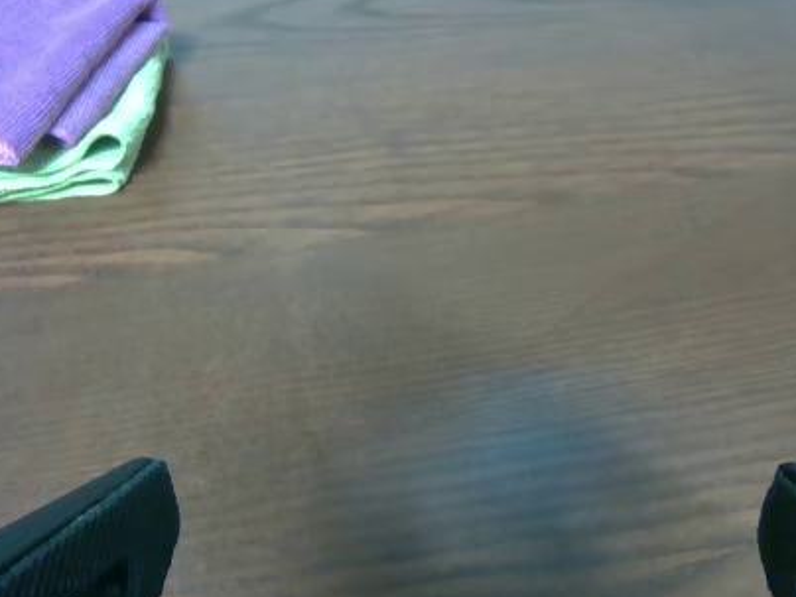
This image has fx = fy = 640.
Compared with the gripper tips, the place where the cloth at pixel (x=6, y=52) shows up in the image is higher.
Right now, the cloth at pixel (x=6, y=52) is 36.6 cm from the gripper tips.
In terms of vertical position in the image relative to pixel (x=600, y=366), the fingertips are further down.
